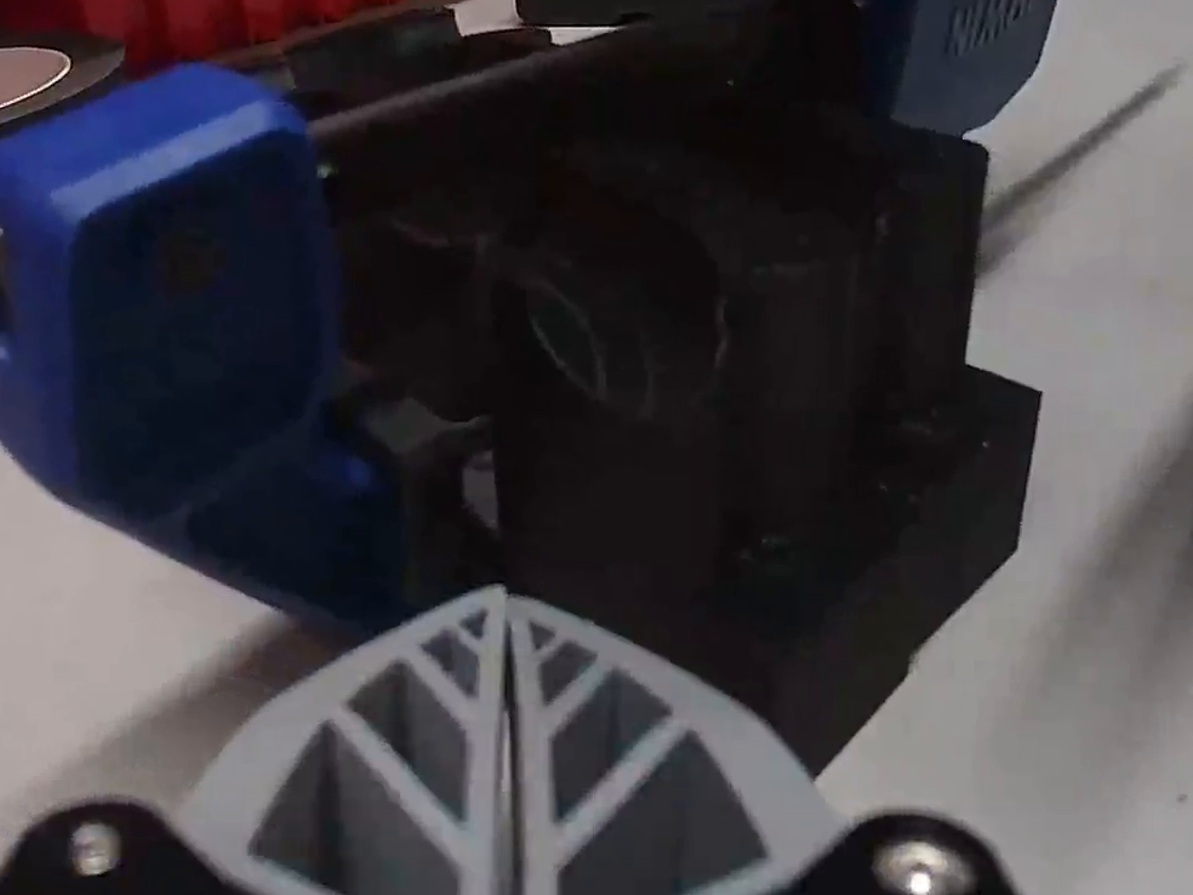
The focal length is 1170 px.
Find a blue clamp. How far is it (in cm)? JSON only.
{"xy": [155, 298], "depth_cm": 10.5}
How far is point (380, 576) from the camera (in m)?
0.138
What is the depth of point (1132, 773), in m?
0.127
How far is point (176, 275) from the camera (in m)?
0.106
